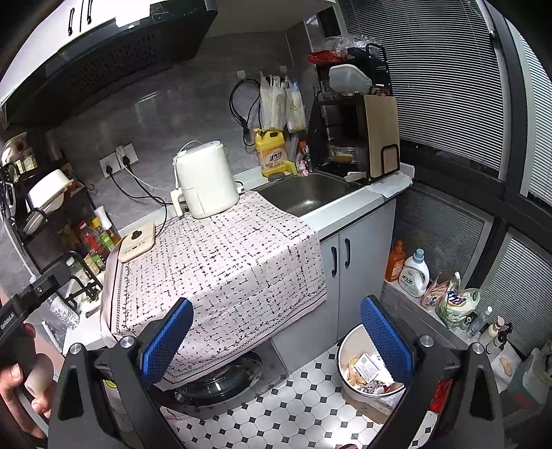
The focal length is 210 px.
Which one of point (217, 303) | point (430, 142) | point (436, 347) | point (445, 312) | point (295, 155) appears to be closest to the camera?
point (436, 347)

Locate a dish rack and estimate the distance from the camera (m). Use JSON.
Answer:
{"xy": [355, 114], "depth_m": 0.883}

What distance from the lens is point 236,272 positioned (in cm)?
51.0

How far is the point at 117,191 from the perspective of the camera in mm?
738

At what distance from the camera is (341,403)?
2.766ft

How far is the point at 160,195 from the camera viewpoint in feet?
2.814

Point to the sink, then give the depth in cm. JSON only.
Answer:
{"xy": [310, 193], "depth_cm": 98.7}

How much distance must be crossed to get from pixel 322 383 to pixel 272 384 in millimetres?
285

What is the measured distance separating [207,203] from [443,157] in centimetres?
93.3

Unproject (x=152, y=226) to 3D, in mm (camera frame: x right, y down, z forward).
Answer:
(-529, -46, 801)

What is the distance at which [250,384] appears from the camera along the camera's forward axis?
775 millimetres

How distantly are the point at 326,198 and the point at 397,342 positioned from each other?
910mm

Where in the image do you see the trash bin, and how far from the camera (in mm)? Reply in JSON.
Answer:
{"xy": [345, 352], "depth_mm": 541}

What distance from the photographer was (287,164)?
978mm

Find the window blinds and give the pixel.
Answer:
[448, 86]

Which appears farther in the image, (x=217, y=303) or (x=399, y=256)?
(x=399, y=256)

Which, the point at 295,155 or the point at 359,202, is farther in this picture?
the point at 295,155

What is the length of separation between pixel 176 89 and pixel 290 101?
53.0cm

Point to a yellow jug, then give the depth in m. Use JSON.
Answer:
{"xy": [274, 152], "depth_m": 0.954}

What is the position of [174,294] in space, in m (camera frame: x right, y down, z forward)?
(-0.258, 0.146, 0.482)

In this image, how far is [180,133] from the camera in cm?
78.3

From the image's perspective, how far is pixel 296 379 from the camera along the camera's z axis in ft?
3.379
